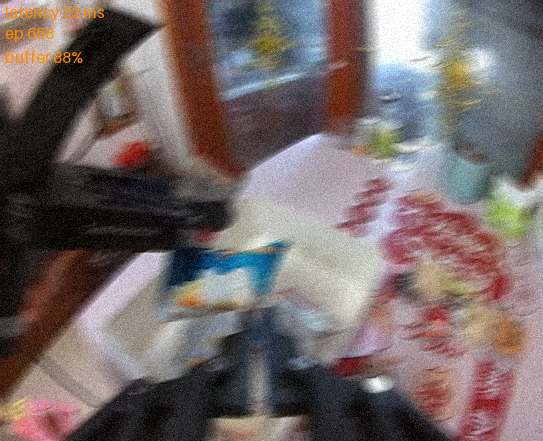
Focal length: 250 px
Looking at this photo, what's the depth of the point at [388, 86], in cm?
58.4
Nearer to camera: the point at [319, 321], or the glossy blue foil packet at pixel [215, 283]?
glossy blue foil packet at pixel [215, 283]
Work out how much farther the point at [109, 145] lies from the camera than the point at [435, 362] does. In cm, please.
93.8
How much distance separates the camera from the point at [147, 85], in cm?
110.7
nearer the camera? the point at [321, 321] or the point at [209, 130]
point at [321, 321]
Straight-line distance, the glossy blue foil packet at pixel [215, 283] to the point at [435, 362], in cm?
33.2
